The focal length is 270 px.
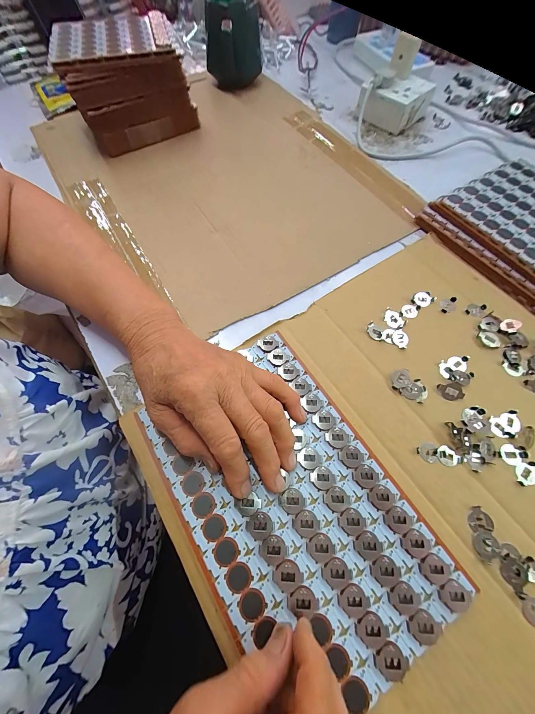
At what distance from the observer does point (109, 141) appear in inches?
15.05

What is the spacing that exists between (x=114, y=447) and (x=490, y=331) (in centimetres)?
40.0

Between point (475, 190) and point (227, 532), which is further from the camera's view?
point (475, 190)

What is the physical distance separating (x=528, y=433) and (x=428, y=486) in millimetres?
106

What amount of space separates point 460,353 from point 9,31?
0.900m

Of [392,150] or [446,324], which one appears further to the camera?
[392,150]

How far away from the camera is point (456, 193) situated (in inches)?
13.39

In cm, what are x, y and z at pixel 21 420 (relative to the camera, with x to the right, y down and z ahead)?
(-17.6, 4.5, 19.0)

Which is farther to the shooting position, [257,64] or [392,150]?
[257,64]

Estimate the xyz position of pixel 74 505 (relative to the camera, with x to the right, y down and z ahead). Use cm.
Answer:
(-15.2, 11.7, 20.8)

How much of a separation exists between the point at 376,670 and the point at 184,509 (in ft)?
0.528

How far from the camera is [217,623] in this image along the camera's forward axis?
0.181 meters

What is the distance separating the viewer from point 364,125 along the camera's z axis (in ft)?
1.446

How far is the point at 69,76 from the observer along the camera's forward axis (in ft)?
1.056

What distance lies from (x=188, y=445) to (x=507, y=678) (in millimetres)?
258

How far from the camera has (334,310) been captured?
287 millimetres

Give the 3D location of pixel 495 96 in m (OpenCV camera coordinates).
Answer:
(0.416, -0.474, 0.483)

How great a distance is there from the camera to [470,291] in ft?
0.964

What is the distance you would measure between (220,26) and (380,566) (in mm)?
684

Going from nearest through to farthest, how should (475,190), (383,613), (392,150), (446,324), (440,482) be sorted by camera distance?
(383,613), (440,482), (446,324), (475,190), (392,150)

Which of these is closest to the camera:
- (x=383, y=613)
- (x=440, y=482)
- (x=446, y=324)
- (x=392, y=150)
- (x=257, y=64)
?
(x=383, y=613)

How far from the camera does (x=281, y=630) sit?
0.164 m

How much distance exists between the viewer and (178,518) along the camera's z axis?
0.206m
